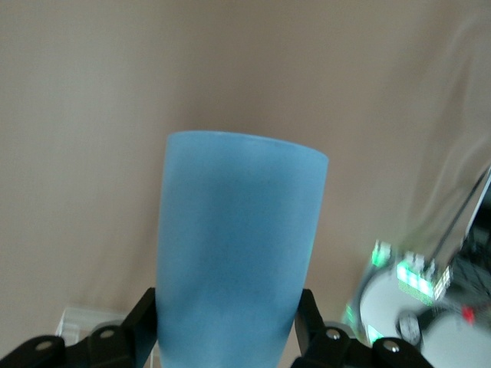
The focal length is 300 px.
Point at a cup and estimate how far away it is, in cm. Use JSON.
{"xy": [241, 201], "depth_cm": 11.6}
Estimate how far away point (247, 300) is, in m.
0.123
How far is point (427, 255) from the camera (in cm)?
67.3
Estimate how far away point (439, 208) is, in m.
0.651
